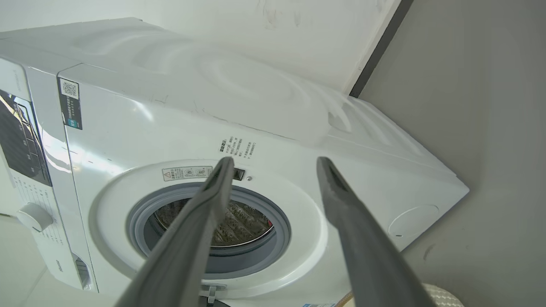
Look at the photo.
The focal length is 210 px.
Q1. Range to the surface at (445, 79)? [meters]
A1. I'd say 0.544m.

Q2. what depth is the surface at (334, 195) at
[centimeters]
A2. Approximately 8.7cm.

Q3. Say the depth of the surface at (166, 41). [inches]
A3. Looks like 20.3in.

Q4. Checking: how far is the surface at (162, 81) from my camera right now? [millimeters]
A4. Roughly 314mm.

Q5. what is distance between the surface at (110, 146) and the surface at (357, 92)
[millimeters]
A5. Looks like 889mm.

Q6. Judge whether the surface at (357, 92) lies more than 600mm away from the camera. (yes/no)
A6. Yes

